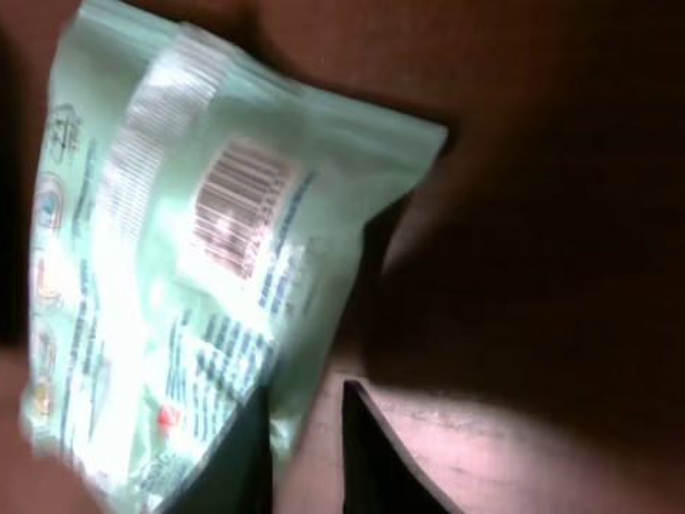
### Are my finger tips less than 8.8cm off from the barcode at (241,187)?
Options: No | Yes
Yes

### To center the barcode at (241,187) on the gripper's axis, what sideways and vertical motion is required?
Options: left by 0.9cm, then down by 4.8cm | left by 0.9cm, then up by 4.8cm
left by 0.9cm, then up by 4.8cm

